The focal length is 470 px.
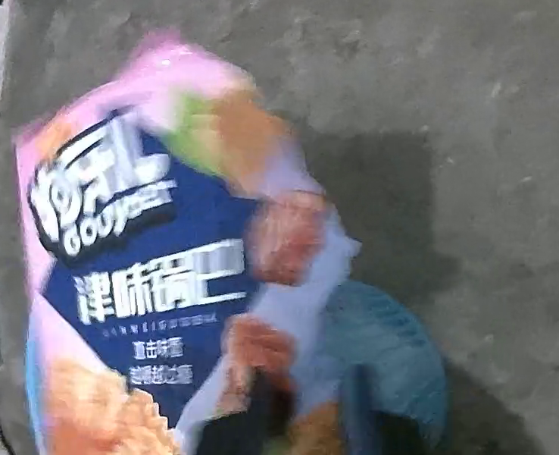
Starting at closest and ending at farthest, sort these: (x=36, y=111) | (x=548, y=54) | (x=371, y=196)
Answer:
(x=548, y=54), (x=371, y=196), (x=36, y=111)

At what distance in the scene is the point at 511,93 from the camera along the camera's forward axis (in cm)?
29.6

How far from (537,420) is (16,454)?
3.887 ft

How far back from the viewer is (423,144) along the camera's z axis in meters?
0.34

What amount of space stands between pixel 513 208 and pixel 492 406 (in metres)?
0.15

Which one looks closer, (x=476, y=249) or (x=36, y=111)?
(x=476, y=249)

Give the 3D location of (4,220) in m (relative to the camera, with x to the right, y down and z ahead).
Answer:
(-0.594, -0.028, 0.882)

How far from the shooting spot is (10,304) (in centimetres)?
86.6

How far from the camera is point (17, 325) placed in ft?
2.78

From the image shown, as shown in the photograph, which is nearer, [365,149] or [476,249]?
[476,249]

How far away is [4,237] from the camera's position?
2.906 ft

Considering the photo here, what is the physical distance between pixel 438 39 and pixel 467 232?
6.03 inches

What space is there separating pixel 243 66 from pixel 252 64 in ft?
0.04

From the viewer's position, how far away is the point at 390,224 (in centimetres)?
35.6

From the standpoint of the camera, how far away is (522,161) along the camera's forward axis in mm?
292

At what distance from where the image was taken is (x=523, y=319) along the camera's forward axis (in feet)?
0.95

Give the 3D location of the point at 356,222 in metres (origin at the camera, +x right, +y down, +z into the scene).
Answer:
(0.062, -0.004, 0.374)
